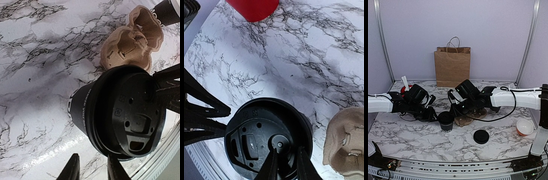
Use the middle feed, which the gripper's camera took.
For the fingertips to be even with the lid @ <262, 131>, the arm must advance 1.4cm.
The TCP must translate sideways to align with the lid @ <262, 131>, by 2.0cm to the left.
